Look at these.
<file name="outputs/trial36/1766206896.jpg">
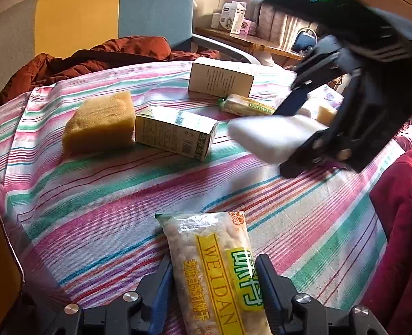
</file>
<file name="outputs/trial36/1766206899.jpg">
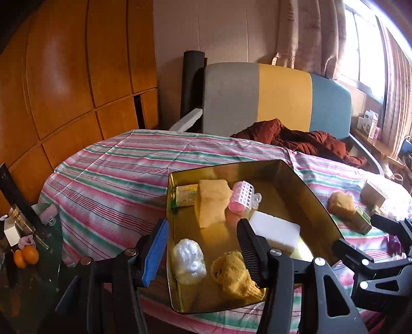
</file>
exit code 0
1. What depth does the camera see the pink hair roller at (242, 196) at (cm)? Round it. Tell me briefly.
The pink hair roller at (242, 196) sits about 30 cm away.
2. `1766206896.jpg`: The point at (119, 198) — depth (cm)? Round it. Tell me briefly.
It's roughly 15 cm from the lens.
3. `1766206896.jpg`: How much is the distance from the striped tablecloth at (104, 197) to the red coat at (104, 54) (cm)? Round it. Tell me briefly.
Close to 48 cm.
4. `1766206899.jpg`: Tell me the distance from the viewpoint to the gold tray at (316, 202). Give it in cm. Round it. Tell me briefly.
Maybe 25 cm.
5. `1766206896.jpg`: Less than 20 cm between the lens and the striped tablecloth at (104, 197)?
yes
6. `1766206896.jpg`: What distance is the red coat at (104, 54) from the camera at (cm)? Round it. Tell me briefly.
It's 44 cm away.
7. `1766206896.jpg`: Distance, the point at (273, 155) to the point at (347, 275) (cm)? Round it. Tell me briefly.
Around 12 cm, point to point.
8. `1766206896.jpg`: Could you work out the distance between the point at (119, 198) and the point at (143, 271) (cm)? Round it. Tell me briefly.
I'd say 6 cm.
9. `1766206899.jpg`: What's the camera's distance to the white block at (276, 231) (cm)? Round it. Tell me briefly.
I'd say 24 cm.
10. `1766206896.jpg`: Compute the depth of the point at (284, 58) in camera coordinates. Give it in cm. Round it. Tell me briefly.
That's 117 cm.
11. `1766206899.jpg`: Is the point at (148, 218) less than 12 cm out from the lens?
no
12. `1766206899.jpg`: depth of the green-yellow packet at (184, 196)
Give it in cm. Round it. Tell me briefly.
Roughly 33 cm from the viewpoint.
